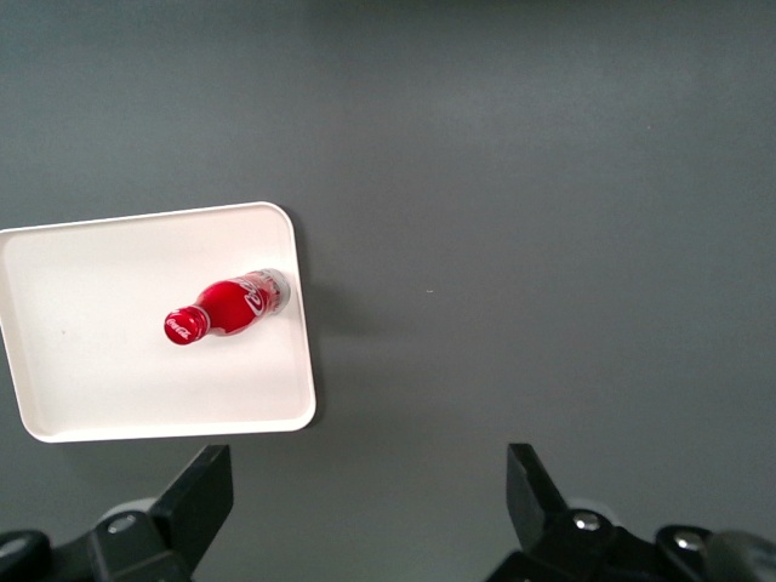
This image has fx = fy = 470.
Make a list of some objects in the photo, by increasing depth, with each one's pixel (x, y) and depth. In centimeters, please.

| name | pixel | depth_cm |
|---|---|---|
| red coca-cola bottle | [226, 307] | 41.5 |
| white tray | [84, 306] | 55.7 |

